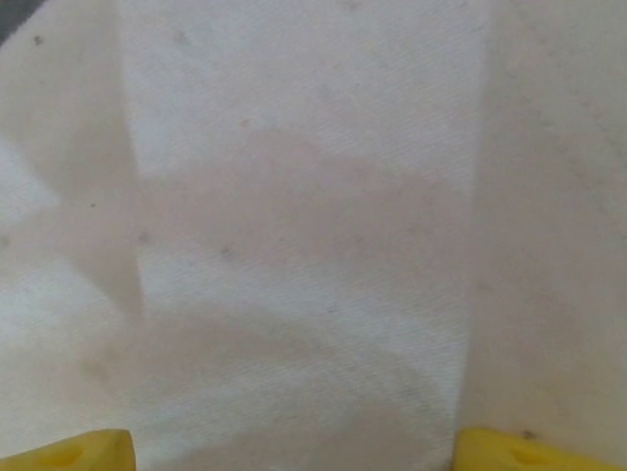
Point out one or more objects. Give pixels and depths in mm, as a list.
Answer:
- cloth (315, 189): 96 mm

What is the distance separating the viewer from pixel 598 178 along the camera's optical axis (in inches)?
3.52

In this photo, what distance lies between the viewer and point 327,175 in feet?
0.313

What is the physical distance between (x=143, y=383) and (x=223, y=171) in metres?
0.042

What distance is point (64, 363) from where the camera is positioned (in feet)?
0.347

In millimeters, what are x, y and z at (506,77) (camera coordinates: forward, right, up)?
(90, 30, 25)

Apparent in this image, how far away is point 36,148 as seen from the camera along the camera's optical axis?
10.2 cm

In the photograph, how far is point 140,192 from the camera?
100 mm

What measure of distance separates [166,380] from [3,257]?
0.039 m

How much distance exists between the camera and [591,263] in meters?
0.091

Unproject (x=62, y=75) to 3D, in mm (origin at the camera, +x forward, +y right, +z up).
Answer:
(100, -45, 29)

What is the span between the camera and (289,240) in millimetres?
97

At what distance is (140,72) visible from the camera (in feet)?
0.322

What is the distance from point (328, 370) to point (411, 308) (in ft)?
0.059

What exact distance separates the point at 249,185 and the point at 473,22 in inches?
1.75
